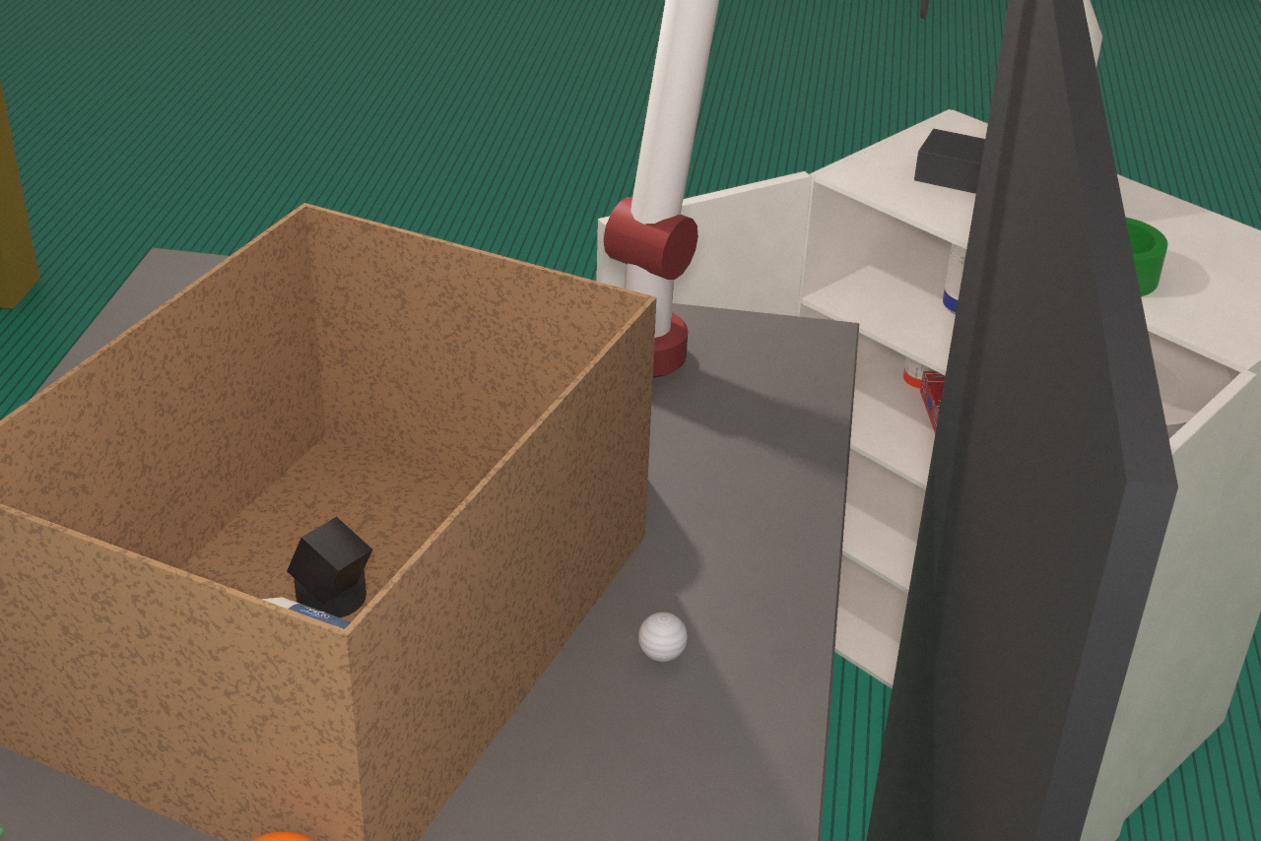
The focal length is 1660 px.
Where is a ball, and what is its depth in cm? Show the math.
Pixel: (662, 636)
Opposite edges: (638, 636), (687, 636)
Apparent span = 687 − 638 = 49 px
Actual span ≈ 3.4 cm
Depth = focal length × actual span ÷ apparent span = 1660 × 3.4 ÷ 49 = 115.2 cm
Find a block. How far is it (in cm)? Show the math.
Pixel: (329, 559)
Opposite edges: (304, 586), (354, 533)
Apparent span = √((354 − 304)² + (586 − 533)²) = 73 px
Actual span ≈ 5.2 cm
Depth = focal length × actual span ÷ apparent span = 1660 × 5.2 ÷ 73 = 118.2 cm
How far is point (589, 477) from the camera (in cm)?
116.1
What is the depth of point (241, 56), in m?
4.046
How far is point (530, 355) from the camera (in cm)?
126.1
